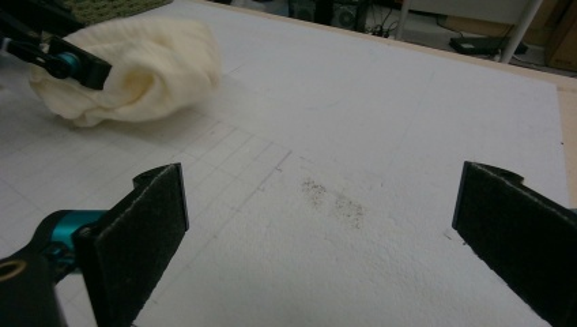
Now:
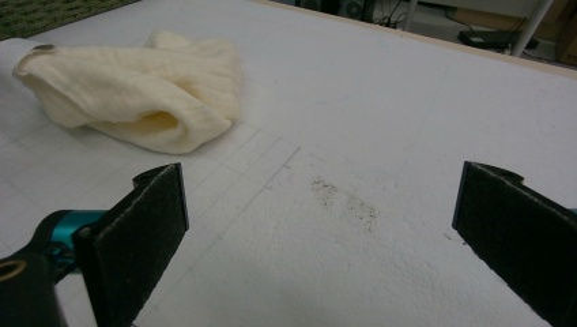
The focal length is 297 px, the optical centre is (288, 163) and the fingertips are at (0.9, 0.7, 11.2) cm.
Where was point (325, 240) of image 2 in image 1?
[315, 237]
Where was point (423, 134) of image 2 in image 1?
[409, 136]
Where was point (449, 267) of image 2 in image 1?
[432, 260]
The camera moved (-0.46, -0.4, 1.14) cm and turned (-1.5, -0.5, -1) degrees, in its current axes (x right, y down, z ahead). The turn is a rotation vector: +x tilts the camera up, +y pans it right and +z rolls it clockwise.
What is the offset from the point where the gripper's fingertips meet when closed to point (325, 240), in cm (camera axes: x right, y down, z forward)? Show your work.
Same point in image 1: (315, 237)
Lens distortion: small
Corrected for the turn = (315, 237) rotated by (1.5, 0.5, 1) degrees = (316, 229)
Disparity in y = 229 - 240 = -11 px
Pixels from centre = 229 - 163 = 66 px
Depth = (focal length * move down - pixels from centre * move ahead) / disparity = (297 * (-0.4) - 66 * 1.14) / (-11) = (-118.8 - 75.24) / (-11) = -194.04 / (-11) = 17.6 cm
Right of the camera = (x - centre x) * depth / focal length = (325 - 288) * 17.6 / 297 = 2.2 cm
Down from the camera = (y - centre y) * depth / focal length = (240 - 163) * 17.6 / 297 = 4.6 cm
From the fingertips = (right, down, depth) - fingertips = (2.2, 4.6, 17.6) - (0.9, 0.7, 11.2) = (1.3, 3.9, 6.4) cm
Between the fingers? no
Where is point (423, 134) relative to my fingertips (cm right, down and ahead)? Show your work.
Same point in image 1: (409, 136)
Lens distortion: small, but the parallax is too slight for a reliable depth
Estimated depth: about 24.8 cm
Right of the camera = (x - centre x) * depth / focal length = (423 - 288) * 24.8 / 297 = 11.3 cm
Down from the camera = (y - centre y) * depth / focal length = (134 - 163) * 24.8 / 297 = -2.4 cm
From the fingertips = (right, down, depth) - fingertips = (11.3, -2.4, 24.8) - (0.9, 0.7, 11.2) = (10.4, -3.1, 13.6) cm
Between the fingers? no
